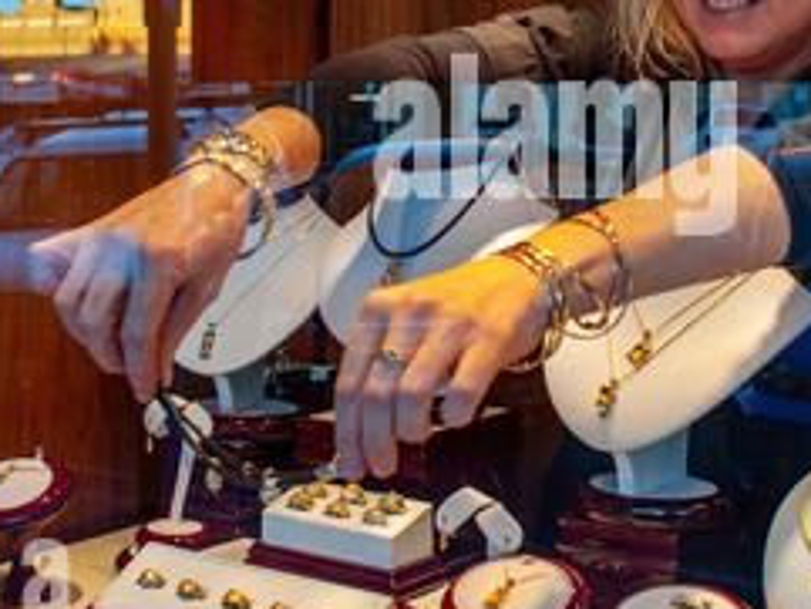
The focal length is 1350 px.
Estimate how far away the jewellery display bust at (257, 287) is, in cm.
103.8
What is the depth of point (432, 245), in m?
0.993
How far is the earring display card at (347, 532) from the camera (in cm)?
98.4
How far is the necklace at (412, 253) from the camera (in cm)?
97.7
